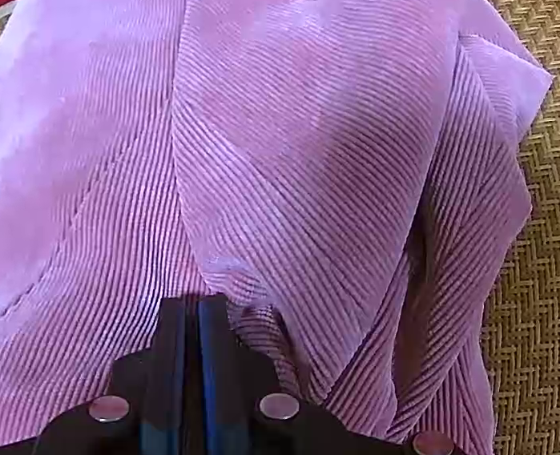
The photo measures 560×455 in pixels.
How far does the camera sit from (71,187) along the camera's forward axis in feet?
0.439

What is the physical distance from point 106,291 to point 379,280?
0.220 feet

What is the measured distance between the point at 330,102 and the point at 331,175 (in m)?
0.019

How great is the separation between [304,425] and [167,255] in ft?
0.197

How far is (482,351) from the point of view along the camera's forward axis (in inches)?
5.84

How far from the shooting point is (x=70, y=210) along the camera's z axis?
0.131 metres

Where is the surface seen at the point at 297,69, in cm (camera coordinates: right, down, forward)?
(0.5, -4.2, 12.7)

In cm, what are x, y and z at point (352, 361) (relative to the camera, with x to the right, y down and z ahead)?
(1.7, 3.0, 10.9)

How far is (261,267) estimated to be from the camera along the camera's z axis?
0.110 metres

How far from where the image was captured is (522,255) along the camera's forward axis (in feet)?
0.512

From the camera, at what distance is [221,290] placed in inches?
4.45

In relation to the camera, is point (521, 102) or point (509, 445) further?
point (521, 102)

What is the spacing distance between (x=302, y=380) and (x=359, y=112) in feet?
0.208

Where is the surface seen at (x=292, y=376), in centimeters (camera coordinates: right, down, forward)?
(0.3, 3.2, 10.4)

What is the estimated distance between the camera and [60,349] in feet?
0.368

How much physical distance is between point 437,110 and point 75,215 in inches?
3.98

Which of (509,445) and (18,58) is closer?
(509,445)

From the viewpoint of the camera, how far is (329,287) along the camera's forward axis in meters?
0.109

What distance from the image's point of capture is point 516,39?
0.608 ft

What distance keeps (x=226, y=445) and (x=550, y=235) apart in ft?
0.445

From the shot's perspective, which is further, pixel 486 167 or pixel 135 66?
pixel 135 66
